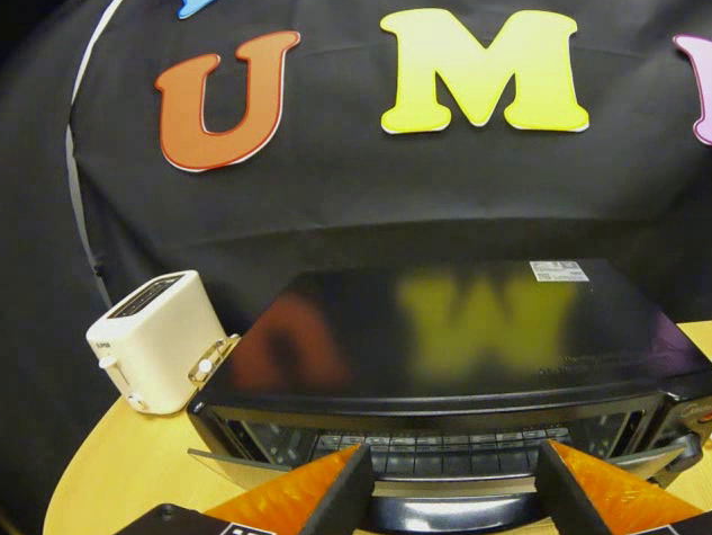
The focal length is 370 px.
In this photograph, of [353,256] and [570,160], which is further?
[353,256]

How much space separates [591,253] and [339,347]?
481 mm

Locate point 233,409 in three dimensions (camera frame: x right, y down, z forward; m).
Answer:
(-0.071, 0.081, 0.173)

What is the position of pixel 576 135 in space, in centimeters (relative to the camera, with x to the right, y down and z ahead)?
(31.4, -24.4, 44.1)

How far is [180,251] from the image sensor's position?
66.2 cm

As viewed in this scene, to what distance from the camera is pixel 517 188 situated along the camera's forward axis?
496mm

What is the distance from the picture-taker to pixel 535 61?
0.424 m

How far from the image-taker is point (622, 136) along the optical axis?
41.4cm

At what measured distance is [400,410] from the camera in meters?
0.150

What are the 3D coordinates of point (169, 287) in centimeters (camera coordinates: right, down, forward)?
(-28.6, 2.3, 48.9)

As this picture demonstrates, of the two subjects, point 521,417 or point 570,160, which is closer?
point 521,417

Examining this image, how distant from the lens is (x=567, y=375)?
0.481ft

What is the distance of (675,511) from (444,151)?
21.38 inches

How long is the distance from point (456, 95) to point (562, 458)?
541 millimetres

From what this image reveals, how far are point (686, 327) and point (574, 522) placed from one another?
0.560 meters

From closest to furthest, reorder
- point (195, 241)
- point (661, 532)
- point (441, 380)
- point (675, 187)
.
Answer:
point (661, 532) → point (441, 380) → point (675, 187) → point (195, 241)

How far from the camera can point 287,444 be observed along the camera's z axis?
24.9cm

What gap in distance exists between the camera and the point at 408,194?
0.542m

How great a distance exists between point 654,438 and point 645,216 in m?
0.495

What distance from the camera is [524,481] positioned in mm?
117

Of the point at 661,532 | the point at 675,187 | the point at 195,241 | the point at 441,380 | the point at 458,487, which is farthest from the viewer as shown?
the point at 195,241

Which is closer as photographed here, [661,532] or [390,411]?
[661,532]

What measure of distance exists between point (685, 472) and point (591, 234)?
427 mm
